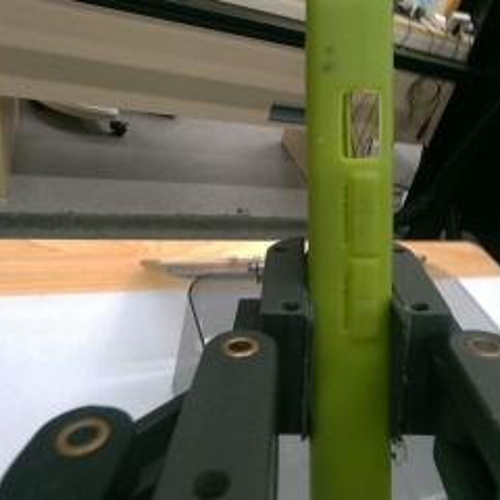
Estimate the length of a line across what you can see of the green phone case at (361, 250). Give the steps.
Real size ≈ 1.5 cm
Endpoints: (309, 250), (392, 250)
Size in pixels = 392 − 309 = 83 px
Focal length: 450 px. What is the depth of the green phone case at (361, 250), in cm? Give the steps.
Depth = focal length × real size ÷ size in pixels = 450 × 1.5 ÷ 83 = 8.1 cm
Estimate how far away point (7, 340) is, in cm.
33.0
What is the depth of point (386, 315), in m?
0.083
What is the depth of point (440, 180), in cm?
149.8
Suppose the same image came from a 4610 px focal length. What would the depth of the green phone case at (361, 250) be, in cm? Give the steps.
Depth = focal length × real size ÷ size in pixels = 4610 × 1.5 ÷ 83 = 83.3 cm
